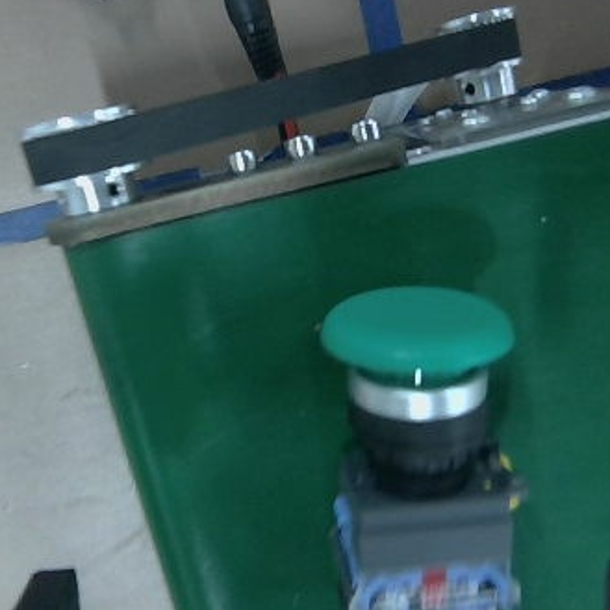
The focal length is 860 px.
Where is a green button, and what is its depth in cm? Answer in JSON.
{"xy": [401, 332], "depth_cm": 18.2}
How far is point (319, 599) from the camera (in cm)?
21.0
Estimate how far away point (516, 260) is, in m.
0.194
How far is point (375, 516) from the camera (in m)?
0.180
